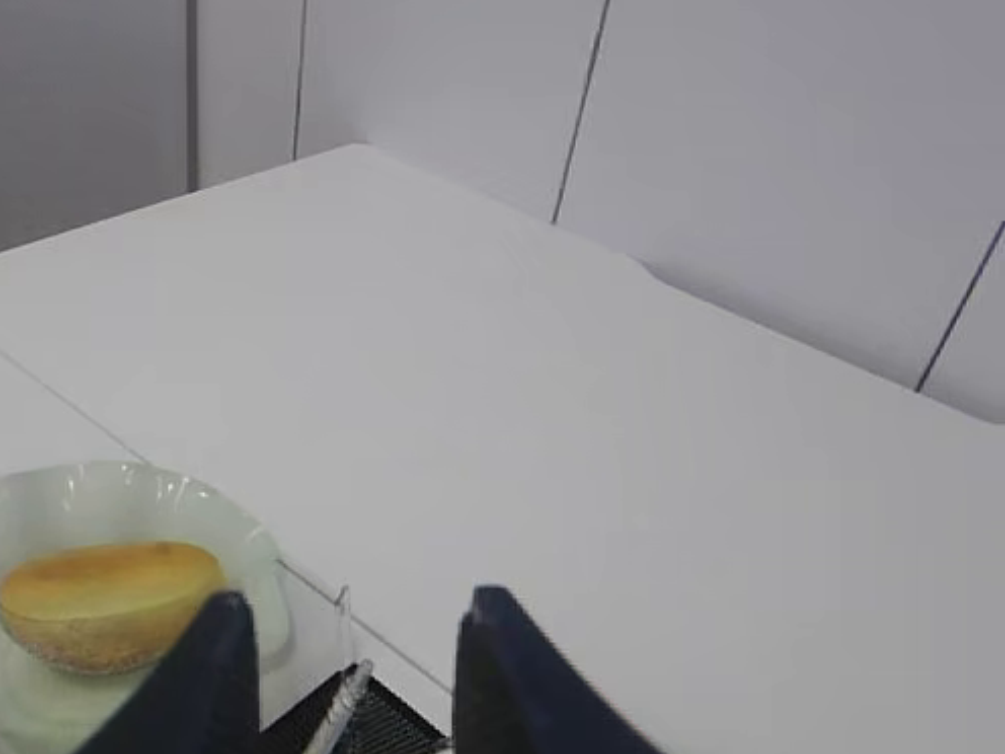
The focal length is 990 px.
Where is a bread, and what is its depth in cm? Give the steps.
Position in the image: (96, 609)
Edges: (103, 546), (122, 668)
Apparent size = √((122 − 103)² + (668 − 546)²) = 123 px
Actual size ≈ 6.6 cm
Distance from the camera = focal length × actual size / apparent size = 990 × 6.6 / 123 = 53.1 cm
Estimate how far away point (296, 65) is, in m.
1.29
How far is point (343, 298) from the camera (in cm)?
93.9
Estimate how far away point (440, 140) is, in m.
1.18
